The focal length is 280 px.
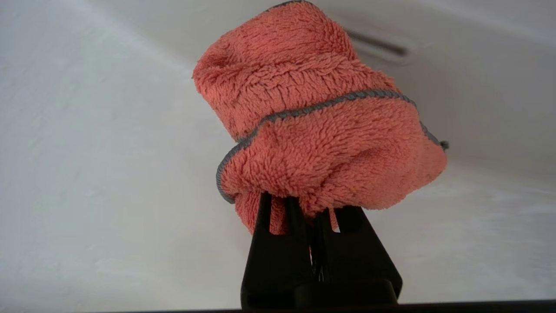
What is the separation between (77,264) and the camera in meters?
0.260
